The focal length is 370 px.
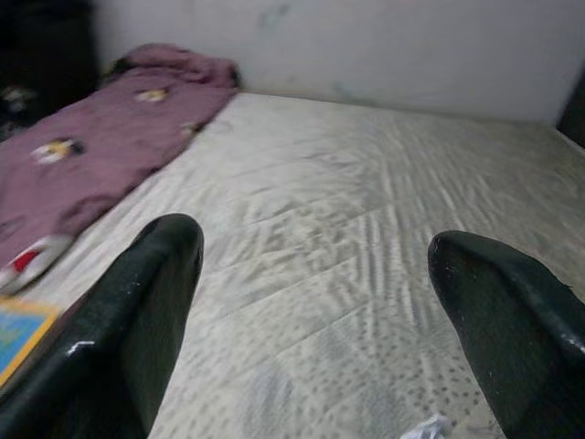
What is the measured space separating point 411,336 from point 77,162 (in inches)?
31.45

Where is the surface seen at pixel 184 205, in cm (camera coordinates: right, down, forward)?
(-23.1, -3.0, 78.0)

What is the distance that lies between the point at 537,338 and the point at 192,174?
887mm

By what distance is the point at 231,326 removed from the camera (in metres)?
0.535

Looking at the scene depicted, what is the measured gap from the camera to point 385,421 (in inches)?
17.21

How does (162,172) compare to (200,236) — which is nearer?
(200,236)

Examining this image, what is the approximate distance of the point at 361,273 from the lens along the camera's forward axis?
0.649 metres

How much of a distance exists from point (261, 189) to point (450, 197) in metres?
0.457

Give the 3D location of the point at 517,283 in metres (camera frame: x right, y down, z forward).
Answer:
(0.041, 0.012, 0.068)

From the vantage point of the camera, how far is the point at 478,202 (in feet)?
2.927

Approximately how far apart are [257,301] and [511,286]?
53.0cm

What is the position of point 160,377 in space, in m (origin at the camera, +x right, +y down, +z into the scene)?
(-0.028, 0.032, 0.076)

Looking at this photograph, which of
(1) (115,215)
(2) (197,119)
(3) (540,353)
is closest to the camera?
(3) (540,353)

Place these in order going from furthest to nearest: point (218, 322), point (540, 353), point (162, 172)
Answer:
point (162, 172), point (218, 322), point (540, 353)

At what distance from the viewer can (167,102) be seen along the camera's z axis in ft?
3.927

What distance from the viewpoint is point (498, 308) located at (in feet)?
0.236

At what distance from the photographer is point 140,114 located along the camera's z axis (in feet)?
3.593

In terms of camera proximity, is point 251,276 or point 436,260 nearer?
point 436,260

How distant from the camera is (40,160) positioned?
2.799 feet

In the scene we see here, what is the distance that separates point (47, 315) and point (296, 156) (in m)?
0.676

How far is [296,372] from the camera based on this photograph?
481 millimetres

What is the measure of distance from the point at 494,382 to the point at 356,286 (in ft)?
1.817

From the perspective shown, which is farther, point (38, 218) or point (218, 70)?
point (218, 70)
